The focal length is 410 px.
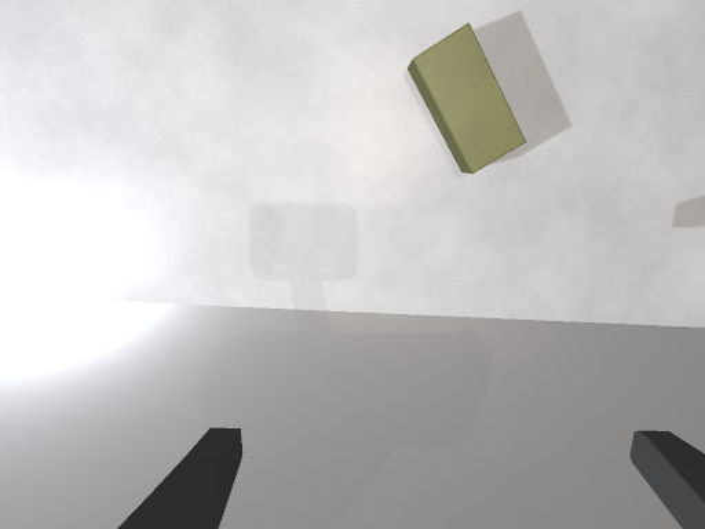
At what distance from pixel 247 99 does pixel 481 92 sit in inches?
4.30

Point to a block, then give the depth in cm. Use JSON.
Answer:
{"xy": [466, 101], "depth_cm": 17.9}

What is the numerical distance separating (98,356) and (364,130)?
0.196 meters

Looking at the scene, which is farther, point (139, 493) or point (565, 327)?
point (139, 493)

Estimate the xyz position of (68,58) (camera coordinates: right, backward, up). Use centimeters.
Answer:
(-13.5, -19.6, 9.8)

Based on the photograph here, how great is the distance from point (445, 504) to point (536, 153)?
0.716ft

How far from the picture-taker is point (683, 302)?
225 mm

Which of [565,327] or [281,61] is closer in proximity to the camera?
[281,61]

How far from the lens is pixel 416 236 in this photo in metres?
0.217

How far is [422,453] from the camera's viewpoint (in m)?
0.253

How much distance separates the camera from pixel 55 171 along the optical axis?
0.689 feet

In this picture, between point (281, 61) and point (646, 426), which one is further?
point (646, 426)

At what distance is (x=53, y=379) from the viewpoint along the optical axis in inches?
9.52

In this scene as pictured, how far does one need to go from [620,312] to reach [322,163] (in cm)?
18.1

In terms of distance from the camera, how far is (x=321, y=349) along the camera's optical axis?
235 millimetres

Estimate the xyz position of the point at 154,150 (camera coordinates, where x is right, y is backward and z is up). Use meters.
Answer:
(-0.099, -0.207, 0.057)

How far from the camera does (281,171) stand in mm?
209

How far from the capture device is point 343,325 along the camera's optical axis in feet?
0.759
